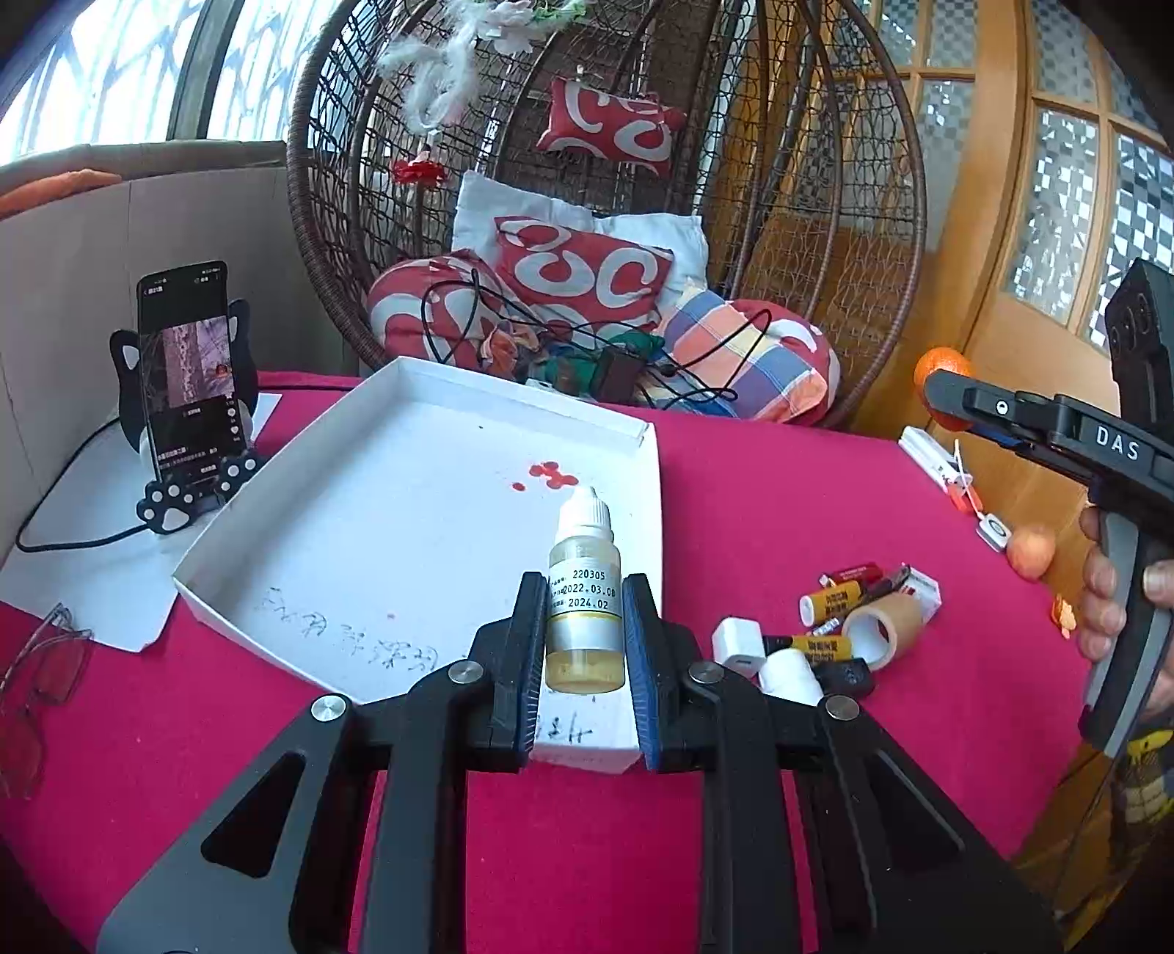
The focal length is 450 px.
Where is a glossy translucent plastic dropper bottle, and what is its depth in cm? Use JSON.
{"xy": [585, 610], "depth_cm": 10.7}
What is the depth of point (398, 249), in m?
0.653
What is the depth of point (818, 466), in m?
0.512
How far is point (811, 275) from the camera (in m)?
0.767
